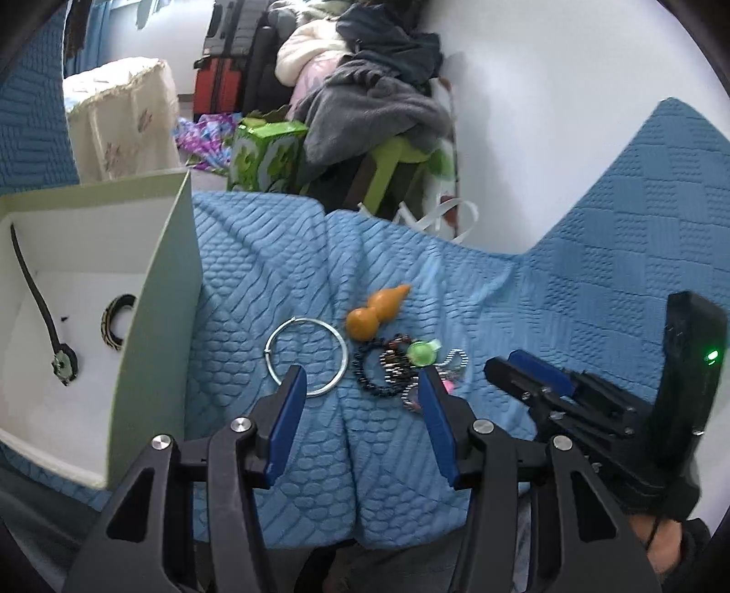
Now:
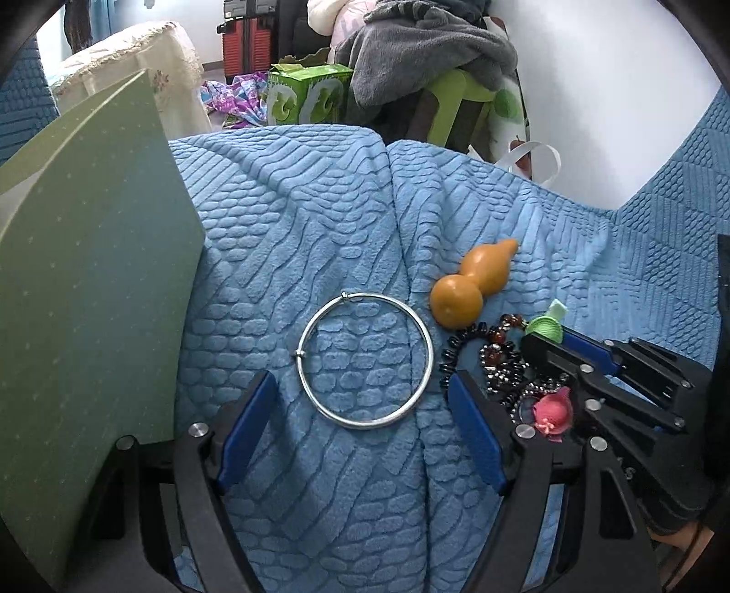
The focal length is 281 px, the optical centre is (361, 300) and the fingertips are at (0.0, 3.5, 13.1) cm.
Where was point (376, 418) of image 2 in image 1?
[312, 391]
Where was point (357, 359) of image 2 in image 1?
[301, 357]
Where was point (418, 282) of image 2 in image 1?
[338, 312]
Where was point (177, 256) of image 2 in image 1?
[189, 289]
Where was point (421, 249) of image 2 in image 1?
[341, 292]
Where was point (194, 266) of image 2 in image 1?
[197, 296]
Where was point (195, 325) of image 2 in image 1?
[199, 334]
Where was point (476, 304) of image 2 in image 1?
[373, 326]
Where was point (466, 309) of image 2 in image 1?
[367, 329]
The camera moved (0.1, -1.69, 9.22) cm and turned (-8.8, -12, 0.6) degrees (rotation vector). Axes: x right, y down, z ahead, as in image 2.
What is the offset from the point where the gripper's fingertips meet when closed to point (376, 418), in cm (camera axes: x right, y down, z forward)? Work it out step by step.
Match in image 1: (312, 391)
Lens distortion: small
Without the rotation = (312, 391) rotated by (8.8, 12, -0.6) degrees = (373, 344)
Parallax in y = 344 - 418 = -74 px
Pixels from centre = 344 - 300 = 44 px
Depth = (focal length * move down - pixels from centre * move ahead) / parallax = (281 * (-1.69) - 44 * 9.22) / (-74) = (-474.89 - 405.68) / (-74) = -880.57 / (-74) = 11.9 cm
Right of the camera: about 0.7 cm
Down from the camera: about 5.3 cm
Offset = (right, down, depth) - fingertips = (0.7, 5.3, 11.9) - (0.0, 3.5, 13.1) = (0.7, 1.8, -1.2) cm
Would the fingertips close on that exact spot? maybe
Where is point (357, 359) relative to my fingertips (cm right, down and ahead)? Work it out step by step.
Match in image 1: (301, 357)
Lens distortion: small
Without the rotation = (301, 357) rotated by (8.8, 12, -0.6) degrees = (362, 312)
Parallax in y = 312 - 359 = -47 px
Pixels from centre = 312 - 300 = 12 px
Depth = (focal length * move down - pixels from centre * move ahead) / parallax = (281 * (-1.69) - 12 * 9.22) / (-47) = (-474.89 - 110.64) / (-47) = -585.53 / (-47) = 12.5 cm
Right of the camera = (x - centre x) * depth / focal length = (357 - 361) * 12.5 / 281 = -0.2 cm
Down from the camera = (y - centre y) * depth / focal length = (359 - 300) * 12.5 / 281 = 2.6 cm
Offset = (right, down, depth) - fingertips = (-0.2, 2.6, 12.5) - (0.0, 3.5, 13.1) = (-0.2, -0.9, -0.6) cm
Would the fingertips close on that exact spot? yes
